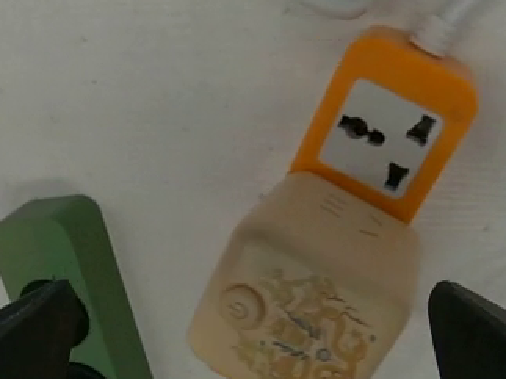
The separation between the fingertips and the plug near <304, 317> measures 3.5 centimetres.
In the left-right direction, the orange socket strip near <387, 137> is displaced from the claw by 4.6 centimetres right.
